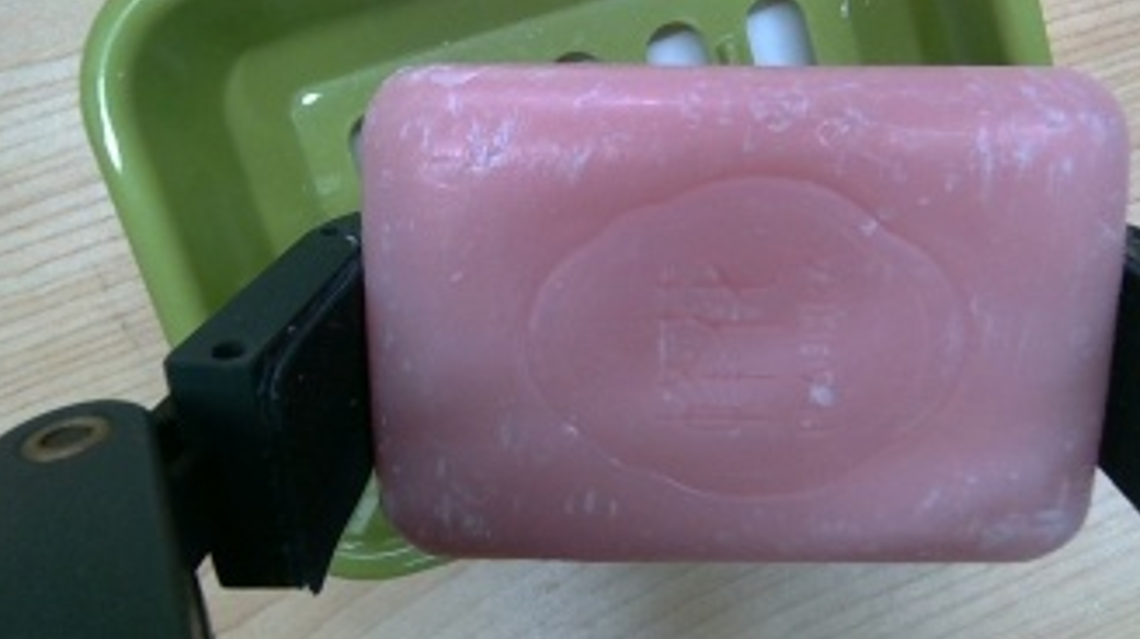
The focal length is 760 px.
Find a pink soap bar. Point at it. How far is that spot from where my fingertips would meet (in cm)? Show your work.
Where the fingertips would meet: pixel (707, 286), depth ≈ 11.4 cm
Pink soap bar: pixel (742, 279), depth ≈ 6.7 cm
Forward = object depth − fingertip depth = 6.7 − 11.4 = -4.7 cm
Right of the fingertips ≈ -0.1 cm
Down from the fingertips ≈ -0.4 cm
Distance = √(forward² + right² + down²) = √((-4.7)² + (-0.1)² + (-0.4)²) = 4.7 cm
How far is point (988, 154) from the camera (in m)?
0.066
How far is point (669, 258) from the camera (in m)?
0.067
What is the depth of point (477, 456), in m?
0.071
